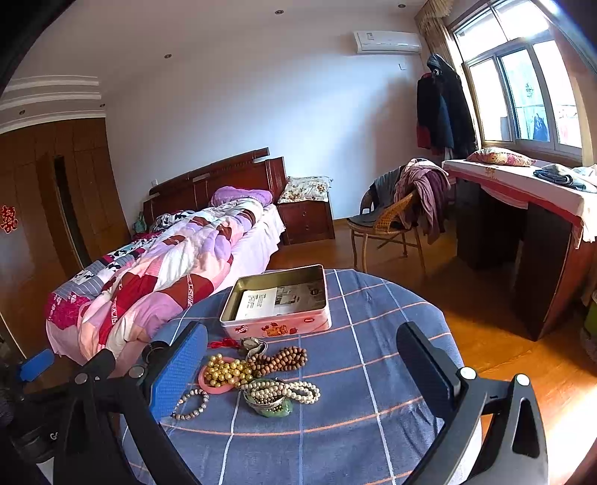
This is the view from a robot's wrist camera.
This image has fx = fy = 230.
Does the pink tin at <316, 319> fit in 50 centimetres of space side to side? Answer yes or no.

Yes.

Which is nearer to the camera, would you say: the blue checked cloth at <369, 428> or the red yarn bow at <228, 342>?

The blue checked cloth.

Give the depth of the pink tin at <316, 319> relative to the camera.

37.2 centimetres.

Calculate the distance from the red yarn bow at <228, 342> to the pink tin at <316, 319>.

16.6 centimetres.

